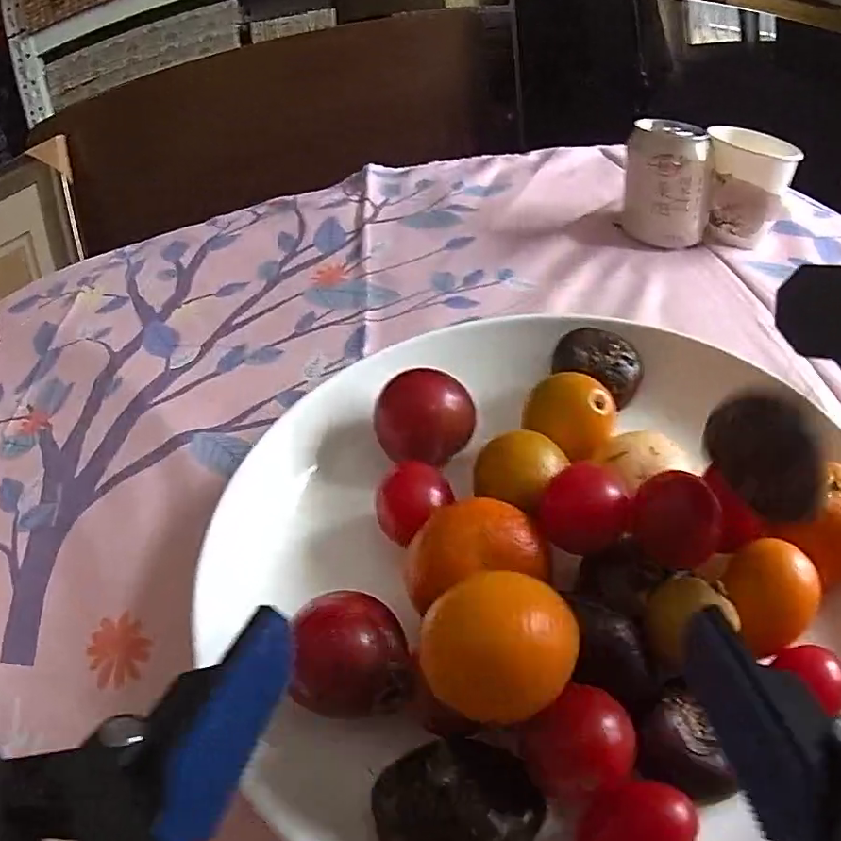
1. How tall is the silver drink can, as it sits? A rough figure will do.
8cm.
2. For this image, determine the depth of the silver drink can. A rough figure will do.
37cm.
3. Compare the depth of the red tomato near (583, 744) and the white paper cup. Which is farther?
The white paper cup.
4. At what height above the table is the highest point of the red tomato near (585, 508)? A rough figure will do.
5cm.
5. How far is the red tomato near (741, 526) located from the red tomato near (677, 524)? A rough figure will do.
3cm.
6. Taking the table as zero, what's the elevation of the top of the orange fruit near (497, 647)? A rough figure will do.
8cm.
